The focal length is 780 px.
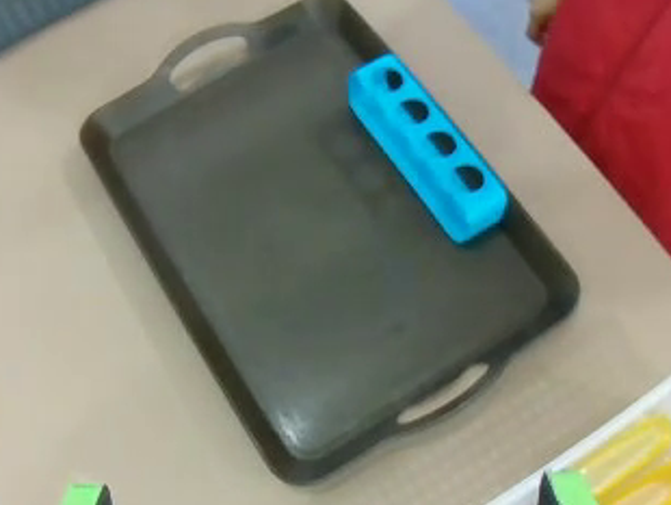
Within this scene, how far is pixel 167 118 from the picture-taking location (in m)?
0.721

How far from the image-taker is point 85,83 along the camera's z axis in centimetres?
74.8

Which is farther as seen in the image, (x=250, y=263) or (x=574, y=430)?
(x=250, y=263)

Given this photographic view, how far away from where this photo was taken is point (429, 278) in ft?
2.119

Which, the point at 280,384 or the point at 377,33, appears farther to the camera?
the point at 377,33

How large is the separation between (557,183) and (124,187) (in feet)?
1.267

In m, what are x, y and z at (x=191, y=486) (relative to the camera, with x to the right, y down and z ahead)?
(-0.112, 0.182, 0.590)

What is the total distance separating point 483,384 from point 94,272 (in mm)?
343

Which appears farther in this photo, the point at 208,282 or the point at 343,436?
the point at 208,282

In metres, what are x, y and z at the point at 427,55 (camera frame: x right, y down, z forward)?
(0.089, -0.190, 0.741)

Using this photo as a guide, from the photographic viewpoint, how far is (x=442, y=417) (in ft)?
1.855

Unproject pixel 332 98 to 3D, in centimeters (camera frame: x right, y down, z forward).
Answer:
(-0.3, -14.2, 72.0)

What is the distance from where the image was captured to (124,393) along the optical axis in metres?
0.622

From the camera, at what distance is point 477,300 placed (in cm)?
63.7

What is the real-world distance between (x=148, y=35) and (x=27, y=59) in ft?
0.436

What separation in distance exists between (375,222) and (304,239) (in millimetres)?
62

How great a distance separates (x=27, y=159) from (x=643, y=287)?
57.7cm

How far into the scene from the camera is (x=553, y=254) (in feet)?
2.044

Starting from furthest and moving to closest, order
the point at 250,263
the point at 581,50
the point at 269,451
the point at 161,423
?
the point at 581,50, the point at 250,263, the point at 161,423, the point at 269,451

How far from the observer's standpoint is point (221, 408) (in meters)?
0.615

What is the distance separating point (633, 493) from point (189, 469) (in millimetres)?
343

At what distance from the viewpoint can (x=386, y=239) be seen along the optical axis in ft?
2.166

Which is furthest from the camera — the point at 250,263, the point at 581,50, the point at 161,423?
the point at 581,50
